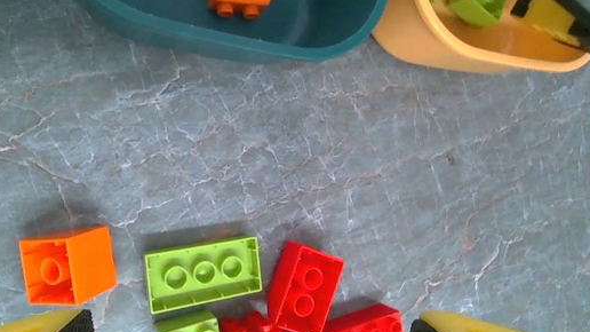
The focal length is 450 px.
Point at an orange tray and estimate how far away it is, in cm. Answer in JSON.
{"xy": [457, 49], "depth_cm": 24.6}
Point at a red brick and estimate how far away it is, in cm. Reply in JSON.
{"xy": [303, 287], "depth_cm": 26.2}
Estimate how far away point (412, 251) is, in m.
0.314
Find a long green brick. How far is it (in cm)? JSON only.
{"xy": [204, 275], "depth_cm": 25.2}
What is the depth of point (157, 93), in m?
0.251
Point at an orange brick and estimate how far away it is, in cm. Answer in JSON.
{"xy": [66, 267], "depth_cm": 21.1}
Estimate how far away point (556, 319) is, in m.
0.366
